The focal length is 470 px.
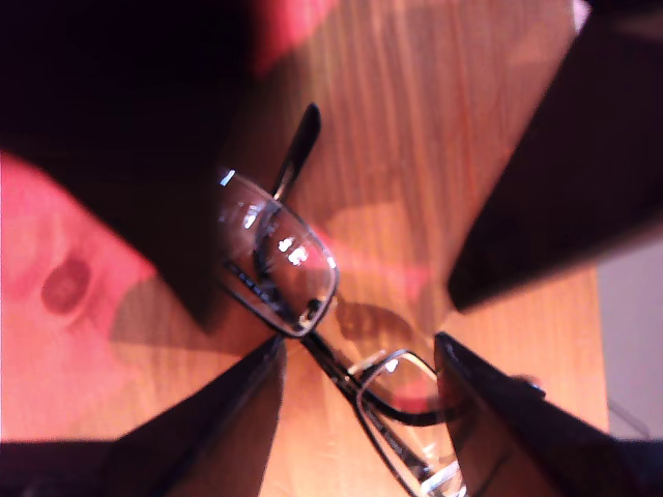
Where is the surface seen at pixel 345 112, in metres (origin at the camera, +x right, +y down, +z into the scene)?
(0.002, -0.041, 0.134)

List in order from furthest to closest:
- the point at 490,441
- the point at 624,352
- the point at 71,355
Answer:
the point at 624,352, the point at 71,355, the point at 490,441

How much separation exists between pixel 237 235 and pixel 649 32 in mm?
102

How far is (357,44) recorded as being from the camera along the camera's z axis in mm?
133

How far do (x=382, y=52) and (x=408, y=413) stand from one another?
0.350 feet

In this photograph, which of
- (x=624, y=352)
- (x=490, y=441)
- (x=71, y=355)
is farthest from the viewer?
(x=624, y=352)

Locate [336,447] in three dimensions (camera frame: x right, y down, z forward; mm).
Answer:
(-1, 58, 142)

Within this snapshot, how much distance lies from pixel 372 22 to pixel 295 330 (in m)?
0.090

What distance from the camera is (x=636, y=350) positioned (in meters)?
0.152

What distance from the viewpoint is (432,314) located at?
14.1cm

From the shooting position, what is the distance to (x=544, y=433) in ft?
0.271

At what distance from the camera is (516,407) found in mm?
92

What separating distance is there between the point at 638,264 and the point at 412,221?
7.5 centimetres

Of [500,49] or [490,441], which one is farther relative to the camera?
[500,49]

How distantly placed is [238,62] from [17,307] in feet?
0.295

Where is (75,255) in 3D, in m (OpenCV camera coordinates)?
(-0.072, 0.000, 0.129)

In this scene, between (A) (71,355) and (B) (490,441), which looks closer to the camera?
(B) (490,441)

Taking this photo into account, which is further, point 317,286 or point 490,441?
point 317,286

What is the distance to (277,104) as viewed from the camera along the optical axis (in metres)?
0.131

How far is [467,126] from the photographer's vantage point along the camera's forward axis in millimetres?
138

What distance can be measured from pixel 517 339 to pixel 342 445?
63mm

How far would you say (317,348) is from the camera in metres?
0.136

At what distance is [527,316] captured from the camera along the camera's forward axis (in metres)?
0.145
